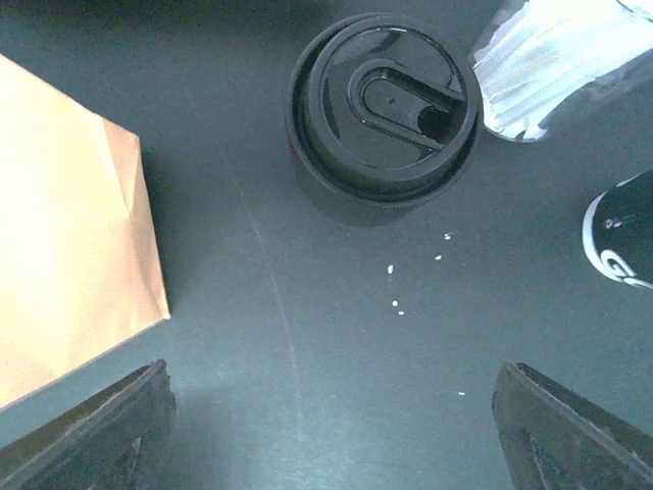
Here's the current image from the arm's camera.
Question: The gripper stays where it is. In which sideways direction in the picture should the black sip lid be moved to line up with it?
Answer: Left.

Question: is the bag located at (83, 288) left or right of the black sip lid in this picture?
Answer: Left.

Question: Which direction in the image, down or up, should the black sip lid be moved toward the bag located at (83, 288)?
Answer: Down.

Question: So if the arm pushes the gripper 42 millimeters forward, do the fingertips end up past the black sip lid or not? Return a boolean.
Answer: False

